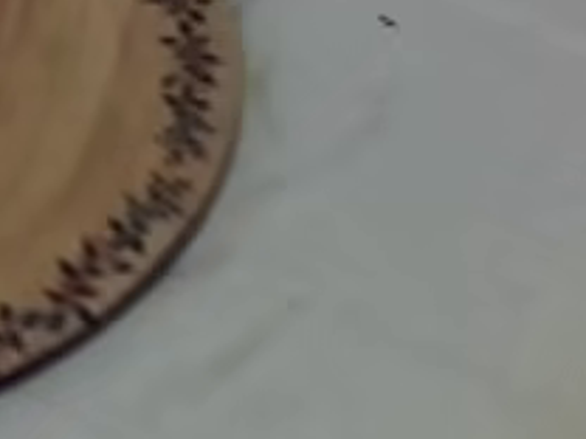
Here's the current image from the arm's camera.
pixel 550,333 camera range (centimeters) = 38.5
pixel 114,302 to pixel 60,305 dist (centimeters) = 1.9
depth reading for pixel 342,153 (centimeters) = 42.6
line length pixel 364,63 to pixel 550,333 (centimeters) = 14.2
